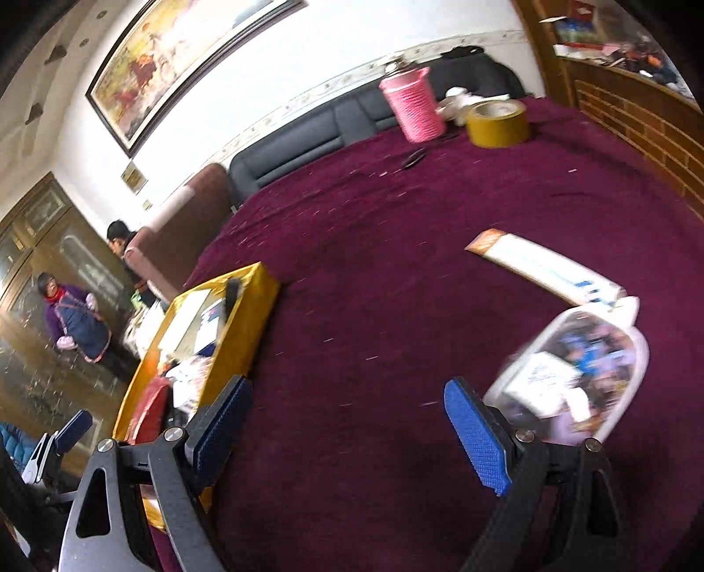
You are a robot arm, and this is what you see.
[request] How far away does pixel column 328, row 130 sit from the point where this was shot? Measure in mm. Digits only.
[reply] 1260
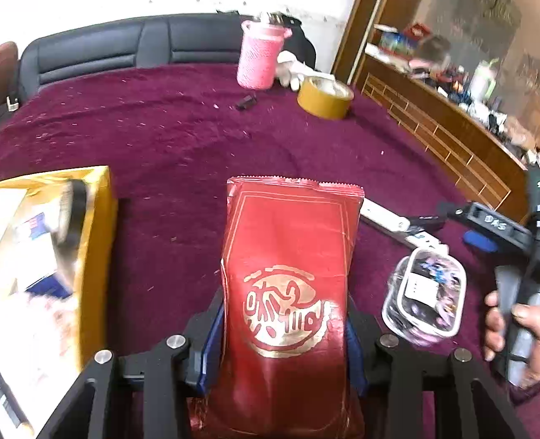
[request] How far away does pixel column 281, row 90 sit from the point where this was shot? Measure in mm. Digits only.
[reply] 510
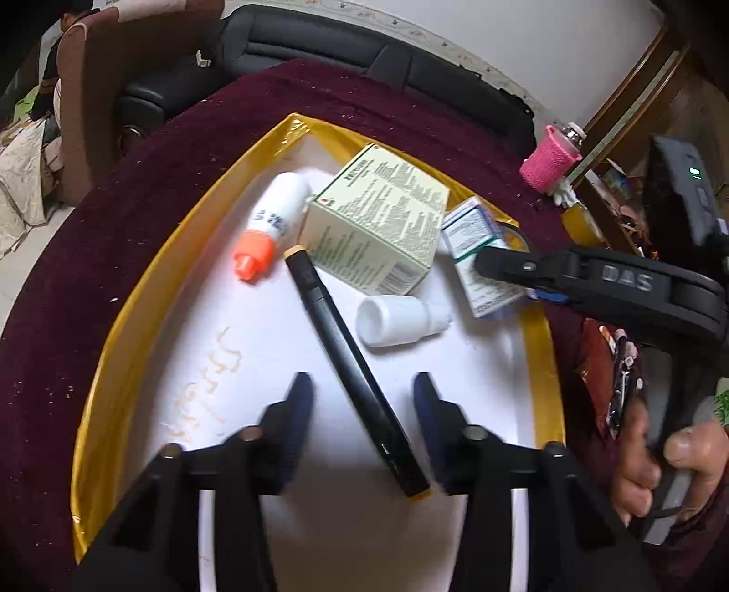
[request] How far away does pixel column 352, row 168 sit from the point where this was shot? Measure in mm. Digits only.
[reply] 155
